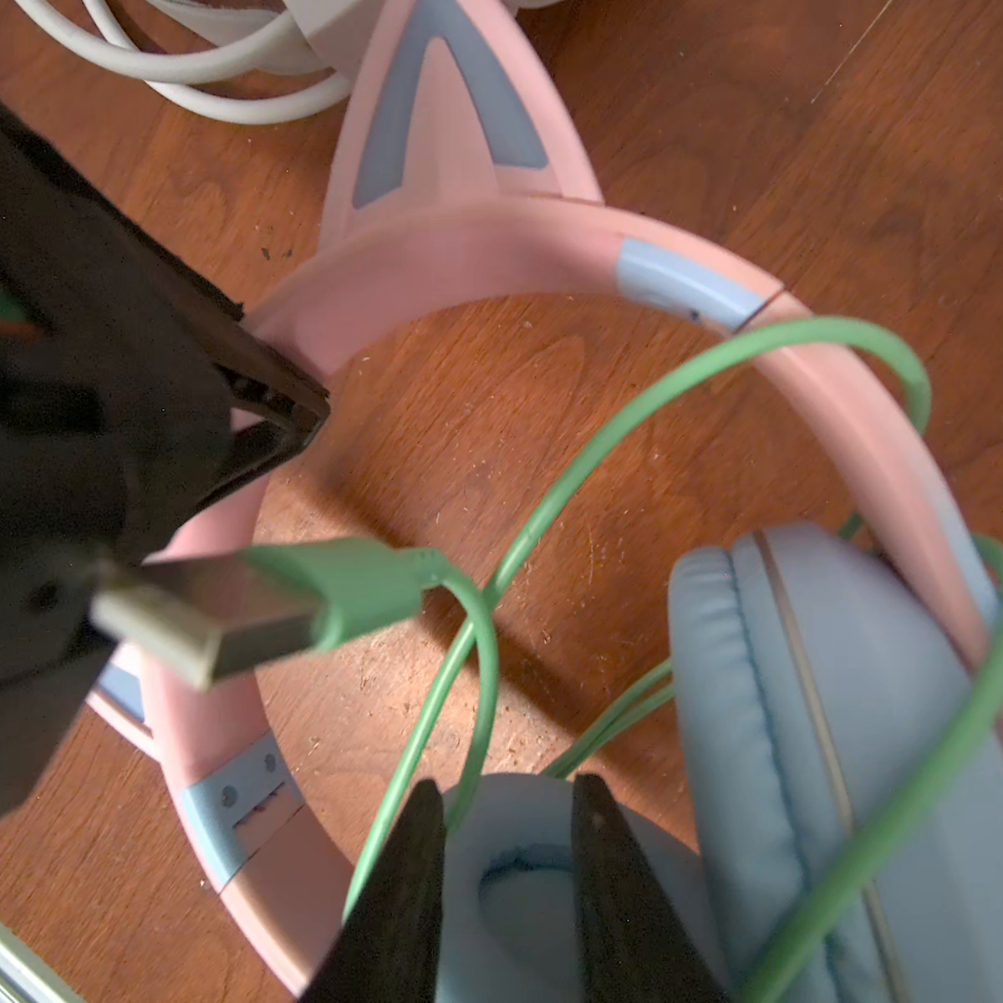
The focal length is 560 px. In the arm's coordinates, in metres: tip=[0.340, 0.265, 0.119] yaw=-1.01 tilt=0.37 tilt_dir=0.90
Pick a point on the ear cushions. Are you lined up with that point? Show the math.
Ear cushions: at (868, 738)
Spot straight below the gripper: (540, 599)
Offset right in the picture ≈ 0.049 m
Offset up in the picture ≈ 0.022 m (measured in the arm's xy plane; from this camera angle, the point appears below the landing spot)
Picture right, in the arm's axes = (cos(yaw), sin(yaw)) = (cos(-1.01), sin(-1.01)) = (0.532, -0.847)
Picture up, in the arm's axes = (-sin(yaw), cos(yaw)) = (0.847, 0.532)
Move = offset right × picture right + offset up × picture up = 0.049 × (0.532, -0.847) + 0.022 × (0.847, 0.532) = (0.045, -0.030) m
Goal = tip + move = (0.340, 0.265) + (0.045, -0.030) = (0.385, 0.235) m
Distance to move = √(0.045² + (-0.030)²) = 0.054 m
Lined up (within 0.02 m)? 0.054 ≥ 0.02, so no
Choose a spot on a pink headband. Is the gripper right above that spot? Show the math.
Pink headband: at (476, 252)
Spot straight below the gripper: (540, 599)
Offset right in the picture ≈ -0.006 m
Offset up in the picture ≈ 0.088 m
Picture right, in the arm's axes = (cos(yaw), sin(yaw)) = (cos(-1.01), sin(-1.01)) = (0.532, -0.847)
Picture up, in the arm's axes = (-sin(yaw), cos(yaw)) = (0.847, 0.532)
Move = offset right × picture right + offset up × picture up = -0.006 × (0.532, -0.847) + 0.088 × (0.847, 0.532) = (0.071, 0.052) m
Goal = tip + move = (0.340, 0.265) + (0.071, 0.052) = (0.411, 0.317) m
Distance to move = √(0.071² + 0.052²) = 0.088 m
Lined up (within 0.02 m)? 0.088 ≥ 0.02, so no
